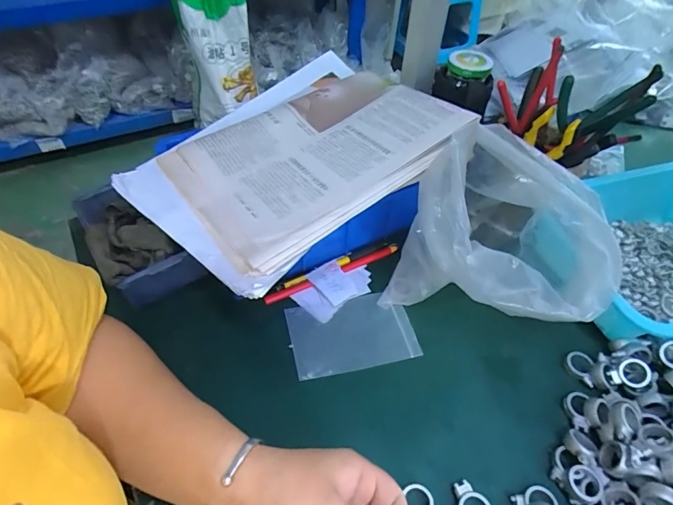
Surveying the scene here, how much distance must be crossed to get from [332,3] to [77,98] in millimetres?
1345

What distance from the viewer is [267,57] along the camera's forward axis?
85.98 inches

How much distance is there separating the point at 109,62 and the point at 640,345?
2.504 metres

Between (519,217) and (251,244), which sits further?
(519,217)

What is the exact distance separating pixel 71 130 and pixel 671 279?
228.1 centimetres

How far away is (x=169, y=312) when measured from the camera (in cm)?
43.2

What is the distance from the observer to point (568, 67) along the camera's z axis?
0.497m

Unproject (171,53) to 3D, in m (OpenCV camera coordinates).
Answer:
(-0.867, -1.049, 2.167)

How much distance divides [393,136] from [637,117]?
510 mm

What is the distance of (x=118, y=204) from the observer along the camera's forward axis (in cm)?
47.1

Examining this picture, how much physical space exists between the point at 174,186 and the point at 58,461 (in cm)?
29.0

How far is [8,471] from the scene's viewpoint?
0.173 m

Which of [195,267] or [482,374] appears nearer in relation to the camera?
[482,374]

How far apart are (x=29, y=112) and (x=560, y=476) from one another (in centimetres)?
235.3

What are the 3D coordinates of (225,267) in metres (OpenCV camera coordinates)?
(-0.095, 0.013, 0.353)

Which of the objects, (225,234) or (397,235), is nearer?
(225,234)

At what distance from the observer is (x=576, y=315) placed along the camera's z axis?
339 mm

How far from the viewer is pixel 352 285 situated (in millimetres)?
445

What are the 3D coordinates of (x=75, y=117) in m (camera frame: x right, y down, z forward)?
(-1.271, -0.656, 2.004)

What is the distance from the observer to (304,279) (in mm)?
455

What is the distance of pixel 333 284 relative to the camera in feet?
1.463

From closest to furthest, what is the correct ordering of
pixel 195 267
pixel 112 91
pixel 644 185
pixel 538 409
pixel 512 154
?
pixel 512 154, pixel 538 409, pixel 195 267, pixel 644 185, pixel 112 91

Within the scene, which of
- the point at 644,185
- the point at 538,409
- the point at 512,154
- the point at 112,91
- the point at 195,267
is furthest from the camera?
the point at 112,91
